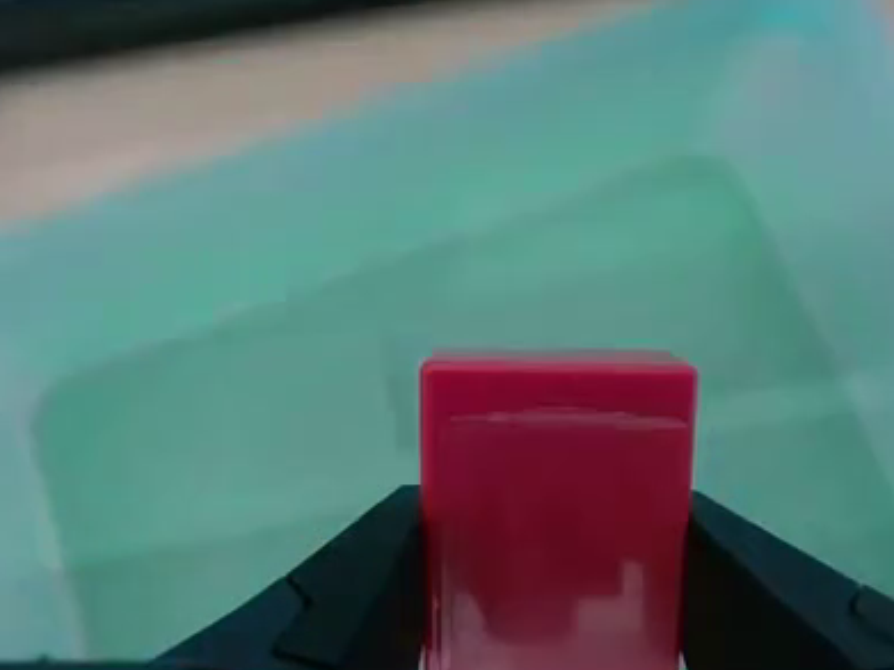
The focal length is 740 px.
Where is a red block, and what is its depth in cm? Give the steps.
Position in the image: (556, 431)
Edges: (428, 573), (680, 573)
Size in the image = 680 − 428 = 252 px
True size ≈ 3.1 cm
Distance from the camera = focal length × true size ÷ size in the image = 740 × 3.1 ÷ 252 = 9.1 cm
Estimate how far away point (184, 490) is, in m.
0.214
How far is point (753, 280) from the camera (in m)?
0.229
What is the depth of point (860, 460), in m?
0.218
